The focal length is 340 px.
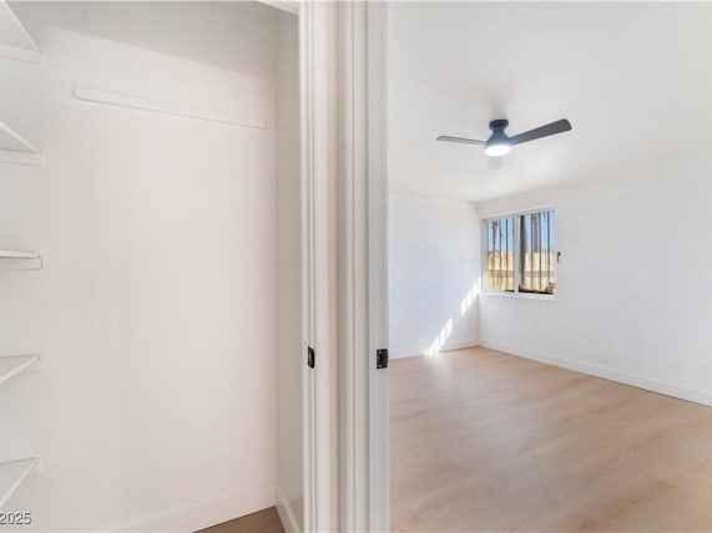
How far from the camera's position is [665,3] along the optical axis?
1.37 metres

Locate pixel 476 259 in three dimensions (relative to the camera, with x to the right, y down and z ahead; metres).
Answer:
(1.89, -0.11, 5.28)

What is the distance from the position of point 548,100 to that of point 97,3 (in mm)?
2387

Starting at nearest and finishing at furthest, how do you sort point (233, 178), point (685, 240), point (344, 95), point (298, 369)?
point (344, 95)
point (298, 369)
point (233, 178)
point (685, 240)

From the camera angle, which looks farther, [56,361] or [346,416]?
[56,361]

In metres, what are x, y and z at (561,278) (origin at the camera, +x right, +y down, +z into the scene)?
(2.58, 0.15, 4.23)

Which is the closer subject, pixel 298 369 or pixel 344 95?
pixel 344 95

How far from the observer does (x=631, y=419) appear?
2.75m

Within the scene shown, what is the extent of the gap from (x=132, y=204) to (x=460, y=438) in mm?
2470

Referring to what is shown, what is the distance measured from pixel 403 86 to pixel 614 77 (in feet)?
3.85

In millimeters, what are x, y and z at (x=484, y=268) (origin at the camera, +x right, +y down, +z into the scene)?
(2015, 28, 5309)

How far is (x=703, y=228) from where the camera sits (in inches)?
121

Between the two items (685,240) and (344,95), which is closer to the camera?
(344,95)

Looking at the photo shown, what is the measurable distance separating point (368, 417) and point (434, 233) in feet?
13.6

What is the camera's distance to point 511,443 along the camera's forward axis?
235cm

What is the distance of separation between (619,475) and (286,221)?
2401mm

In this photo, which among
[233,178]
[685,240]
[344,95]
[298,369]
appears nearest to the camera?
[344,95]

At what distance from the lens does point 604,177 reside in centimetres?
376

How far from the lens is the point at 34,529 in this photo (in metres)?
1.32

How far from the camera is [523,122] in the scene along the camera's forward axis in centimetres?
248

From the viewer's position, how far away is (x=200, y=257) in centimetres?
154

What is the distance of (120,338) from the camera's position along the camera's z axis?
55.9 inches

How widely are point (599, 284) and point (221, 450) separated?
4124mm
